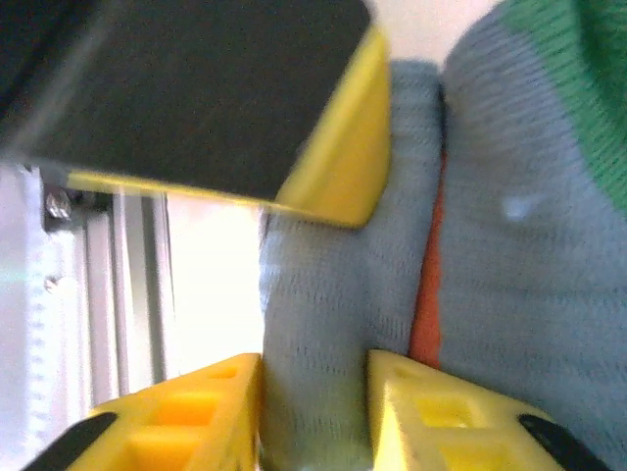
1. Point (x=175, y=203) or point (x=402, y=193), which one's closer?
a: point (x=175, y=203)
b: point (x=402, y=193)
b
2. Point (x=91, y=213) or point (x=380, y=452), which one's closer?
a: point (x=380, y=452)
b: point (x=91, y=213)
a
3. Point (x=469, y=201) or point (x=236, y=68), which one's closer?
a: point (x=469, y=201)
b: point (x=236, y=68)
b
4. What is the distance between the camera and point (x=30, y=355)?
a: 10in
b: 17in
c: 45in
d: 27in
a
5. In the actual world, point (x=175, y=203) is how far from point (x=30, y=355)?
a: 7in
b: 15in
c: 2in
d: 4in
a
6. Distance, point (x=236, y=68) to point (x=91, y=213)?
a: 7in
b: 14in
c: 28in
a
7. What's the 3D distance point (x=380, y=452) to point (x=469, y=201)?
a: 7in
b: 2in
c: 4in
b
